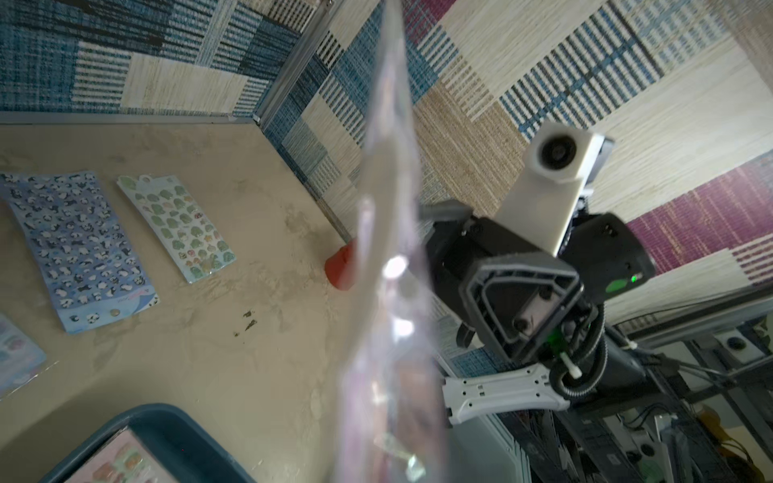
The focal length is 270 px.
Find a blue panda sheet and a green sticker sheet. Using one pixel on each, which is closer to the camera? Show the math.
Blue panda sheet: pixel (100, 289), depth ≈ 34.5 cm
Green sticker sheet: pixel (197, 247), depth ≈ 46.7 cm
Depths: 34.5 < 46.7
Answer: blue panda sheet
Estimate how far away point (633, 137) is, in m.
0.52
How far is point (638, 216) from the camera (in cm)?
55.6
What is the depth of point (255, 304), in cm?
48.9
